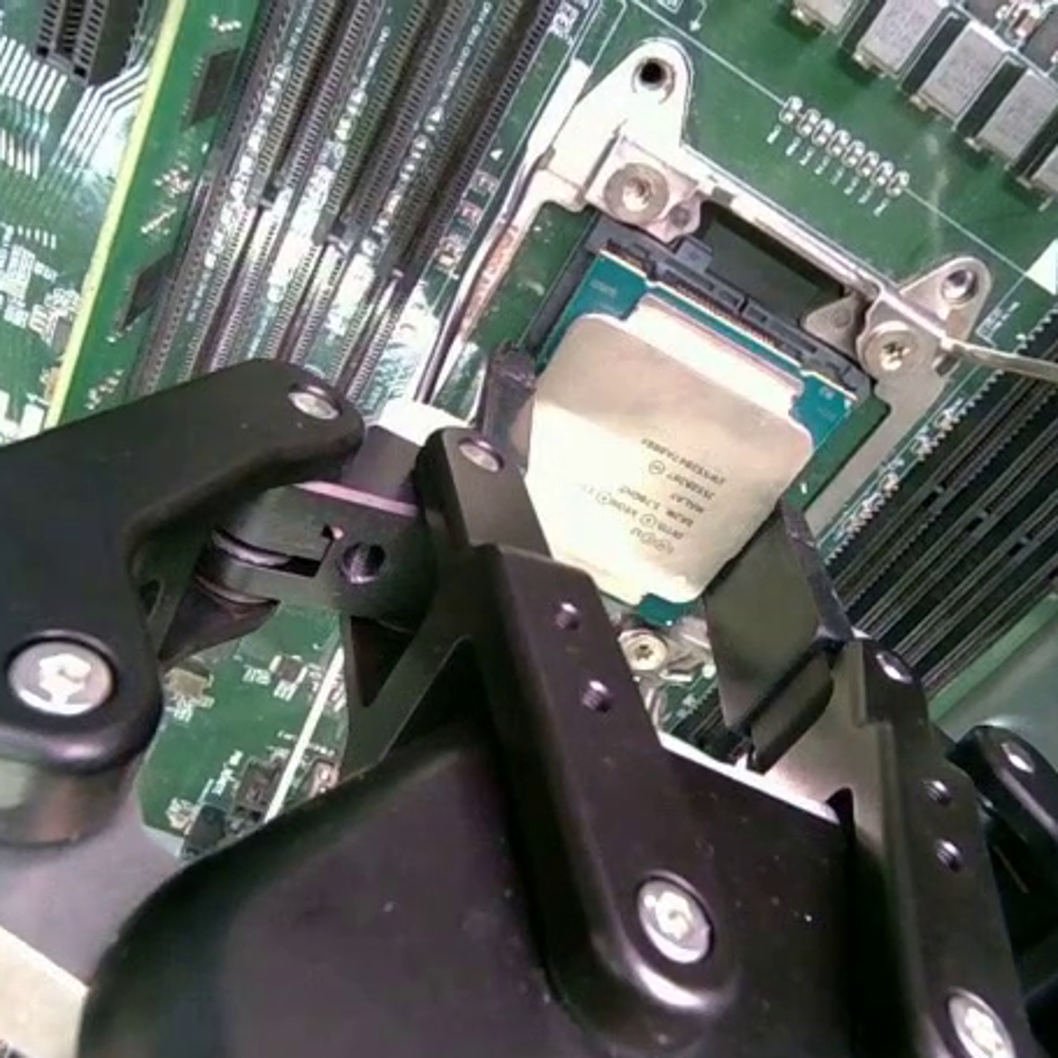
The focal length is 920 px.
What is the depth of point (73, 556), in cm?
7.0
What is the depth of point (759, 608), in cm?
14.3
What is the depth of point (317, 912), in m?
0.057
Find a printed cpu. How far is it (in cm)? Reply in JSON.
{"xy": [668, 480], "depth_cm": 14.8}
